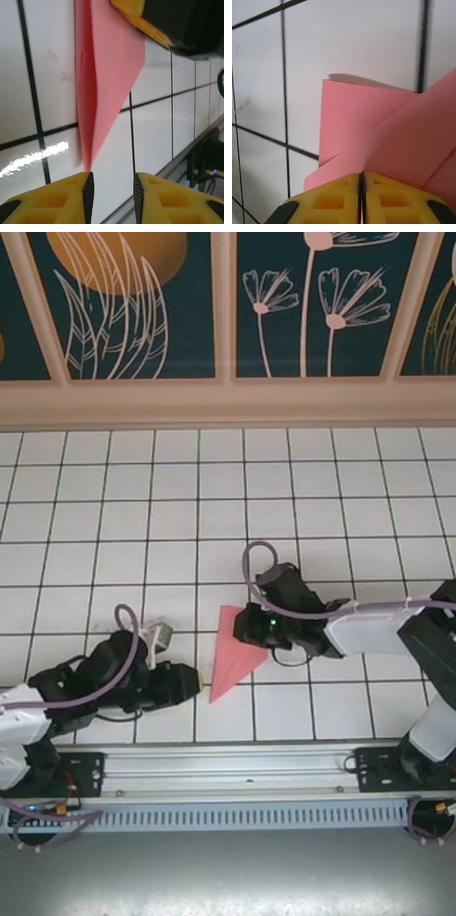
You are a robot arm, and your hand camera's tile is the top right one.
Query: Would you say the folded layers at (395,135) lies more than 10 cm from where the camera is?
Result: No.
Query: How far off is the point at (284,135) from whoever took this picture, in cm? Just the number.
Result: 15
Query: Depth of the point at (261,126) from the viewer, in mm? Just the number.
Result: 171
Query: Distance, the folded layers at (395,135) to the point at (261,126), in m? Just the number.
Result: 0.13
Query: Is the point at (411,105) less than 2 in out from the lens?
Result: No.
